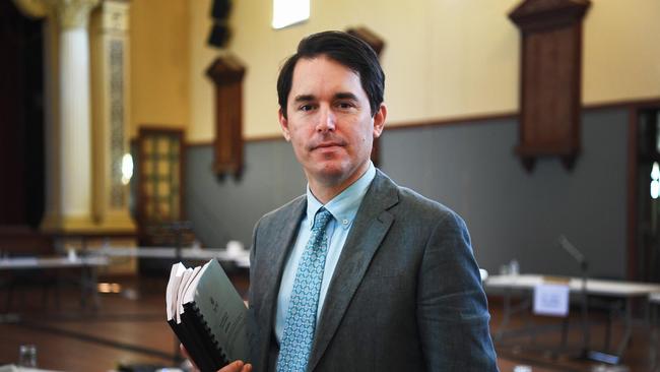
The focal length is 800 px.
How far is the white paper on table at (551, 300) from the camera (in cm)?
616.8
